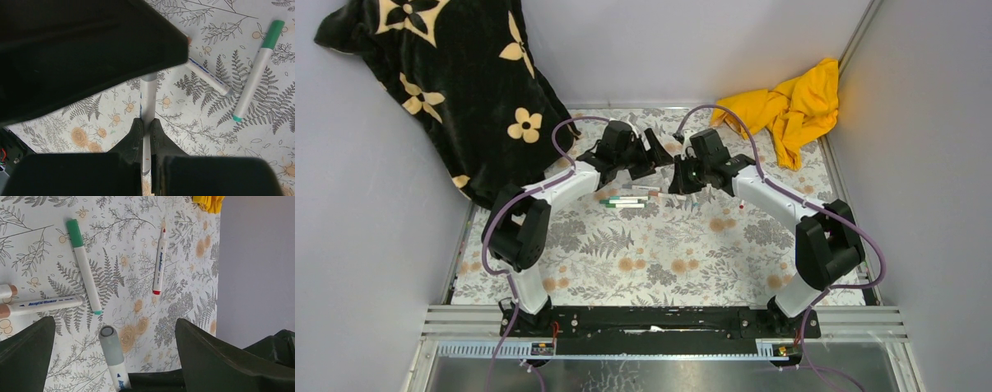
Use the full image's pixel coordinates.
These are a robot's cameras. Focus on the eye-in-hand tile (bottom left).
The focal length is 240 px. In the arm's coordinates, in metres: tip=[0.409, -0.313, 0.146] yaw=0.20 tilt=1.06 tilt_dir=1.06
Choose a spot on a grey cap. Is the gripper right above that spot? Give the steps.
Grey cap: at (110, 348)
Spot straight below the gripper: (12, 296)
Gap right in the picture ≈ 0.005 m
Gap up in the picture ≈ -0.021 m
Picture right, in the arm's axes = (cos(yaw), sin(yaw)) = (cos(0.20), sin(0.20)) = (0.980, 0.199)
Picture up, in the arm's axes = (-sin(yaw), cos(yaw)) = (-0.199, 0.980)
Move = gap right * picture right + gap up * picture up = 0.005 * (0.980, 0.199) + (-0.021) * (-0.199, 0.980) = (0.009, -0.020) m
New position = tip + move = (0.409, -0.313) + (0.009, -0.020) = (0.418, -0.333) m
Distance to move = sqrt(0.009^2 + (-0.020)^2) = 0.022 m
Lined up (within 0.02 m)? 0.022 >= 0.02, so no
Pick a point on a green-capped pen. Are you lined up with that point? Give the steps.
Green-capped pen: at (83, 266)
Spot straight below the gripper: (12, 296)
Gap right in the picture ≈ 0.083 m
Gap up in the picture ≈ 0.026 m
Picture right, in the arm's axes = (cos(yaw), sin(yaw)) = (cos(0.20), sin(0.20)) = (0.980, 0.199)
Picture up, in the arm's axes = (-sin(yaw), cos(yaw)) = (-0.199, 0.980)
Move = gap right * picture right + gap up * picture up = 0.083 * (0.980, 0.199) + 0.026 * (-0.199, 0.980) = (0.076, 0.042) m
New position = tip + move = (0.409, -0.313) + (0.076, 0.042) = (0.485, -0.271) m
Distance to move = sqrt(0.076^2 + 0.042^2) = 0.087 m
Lined up (within 0.02 m)? 0.087 >= 0.02, so no
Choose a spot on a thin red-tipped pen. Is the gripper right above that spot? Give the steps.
Thin red-tipped pen: at (158, 261)
Spot straight below the gripper: (12, 296)
Gap right in the picture ≈ 0.249 m
Gap up in the picture ≈ 0.028 m
Picture right, in the arm's axes = (cos(yaw), sin(yaw)) = (cos(0.20), sin(0.20)) = (0.980, 0.199)
Picture up, in the arm's axes = (-sin(yaw), cos(yaw)) = (-0.199, 0.980)
Move = gap right * picture right + gap up * picture up = 0.249 * (0.980, 0.199) + 0.028 * (-0.199, 0.980) = (0.238, 0.077) m
New position = tip + move = (0.409, -0.313) + (0.238, 0.077) = (0.647, -0.236) m
Distance to move = sqrt(0.238^2 + 0.077^2) = 0.250 m
Lined up (within 0.02 m)? 0.250 >= 0.02, so no
